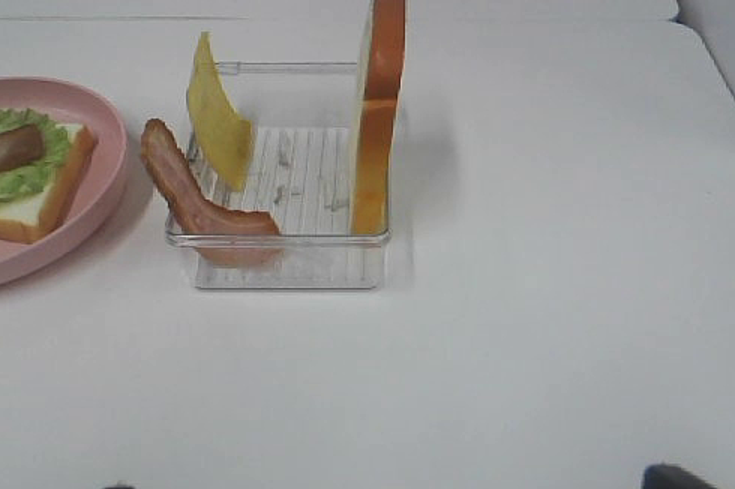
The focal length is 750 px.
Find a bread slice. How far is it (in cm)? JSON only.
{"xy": [383, 45], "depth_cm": 40.8}
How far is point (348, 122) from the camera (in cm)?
58.5
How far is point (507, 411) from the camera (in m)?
0.417
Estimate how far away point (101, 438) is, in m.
0.408
